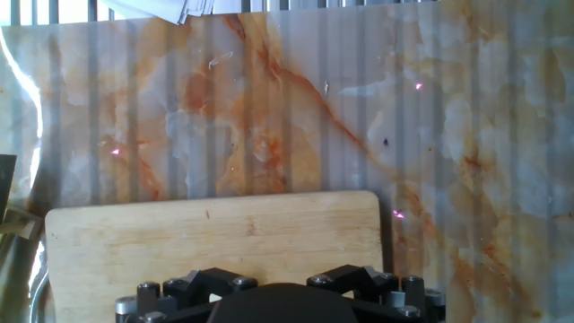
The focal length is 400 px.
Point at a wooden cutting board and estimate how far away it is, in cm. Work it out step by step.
Position in the image: (224, 242)
Endpoints: (48, 268), (381, 245)
Span in pixels = √((381 − 48)² + (268 − 245)²) = 334 px
Actual span ≈ 33.3 cm
Depth = focal length × actual span ÷ span in pixels = 400 × 33.3 ÷ 334 = 39.9 cm
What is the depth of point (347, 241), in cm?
40.9
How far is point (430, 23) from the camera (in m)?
0.43
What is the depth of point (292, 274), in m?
0.41
